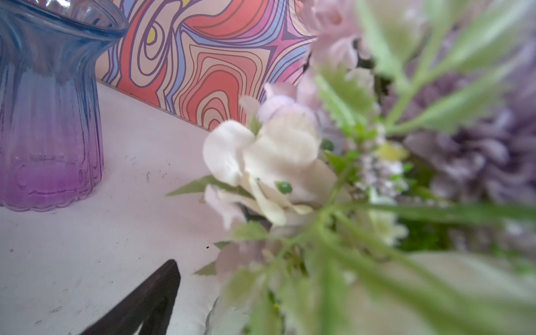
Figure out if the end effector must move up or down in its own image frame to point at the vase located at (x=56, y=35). up
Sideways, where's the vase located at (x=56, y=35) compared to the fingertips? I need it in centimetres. left by 14.6 cm
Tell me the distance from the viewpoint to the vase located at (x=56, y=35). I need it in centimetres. about 12.9 cm
